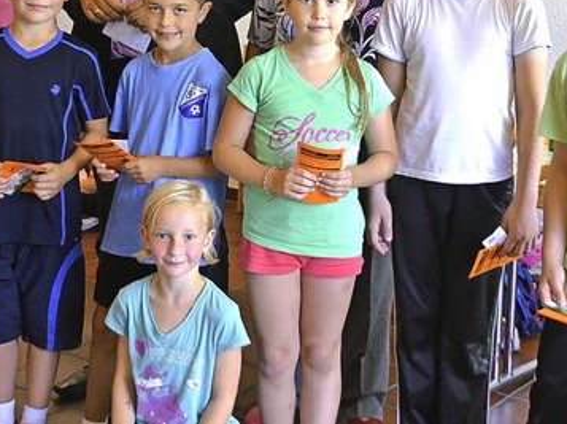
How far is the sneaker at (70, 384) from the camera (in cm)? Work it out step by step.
Opposite edges: (53, 393), (88, 369)
True size parallel to the image plane ≈ 13.5 cm
Size in pixels = √((88 − 53)² + (393 − 369)²) = 42 px
Focal length ≈ 1170 px
Depth = focal length × true size / size in pixels = 1170 × 13.5 / 42 = 376.1 cm
